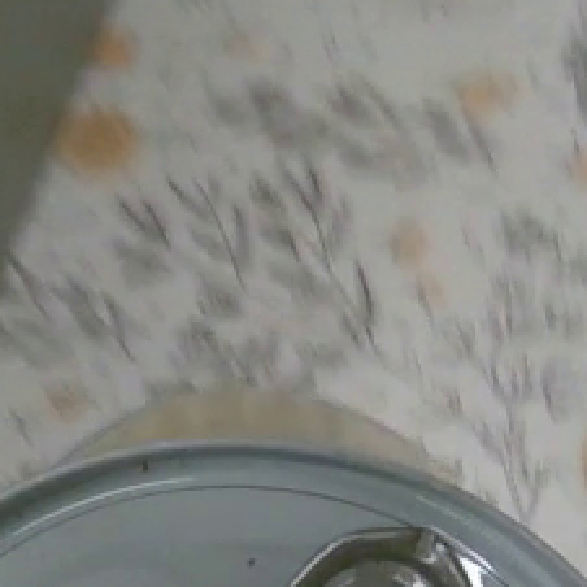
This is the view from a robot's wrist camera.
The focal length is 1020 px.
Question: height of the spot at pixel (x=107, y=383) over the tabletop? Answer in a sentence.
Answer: Measured up from the tabletop, the spot at pixel (x=107, y=383) is at 0.0 centimetres.

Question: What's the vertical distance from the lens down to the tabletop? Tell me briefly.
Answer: The camera is 34.2 centimetres above the tabletop.

